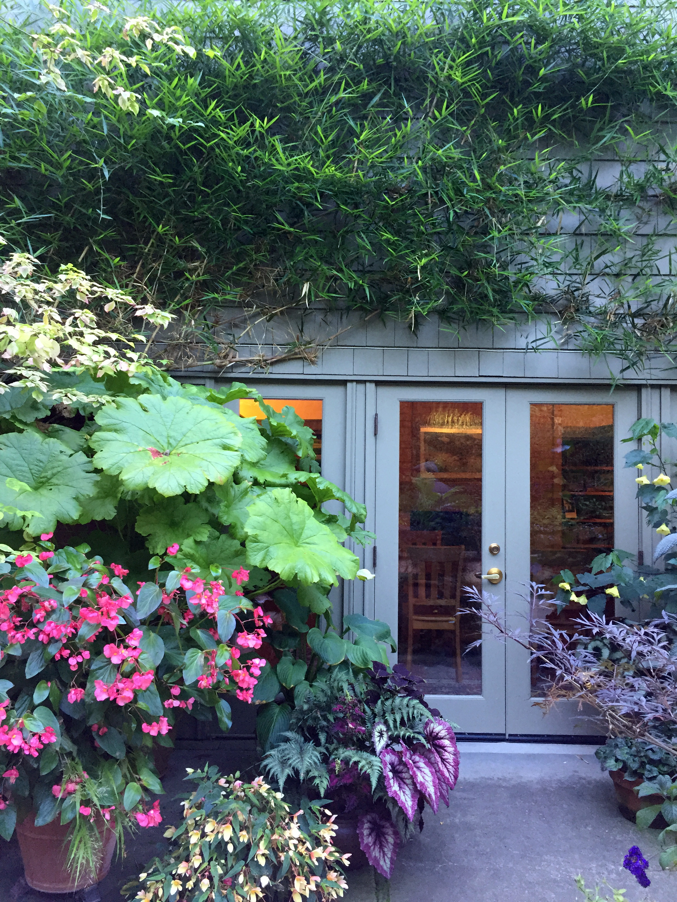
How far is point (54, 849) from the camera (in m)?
2.078
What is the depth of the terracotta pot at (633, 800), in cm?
268.2
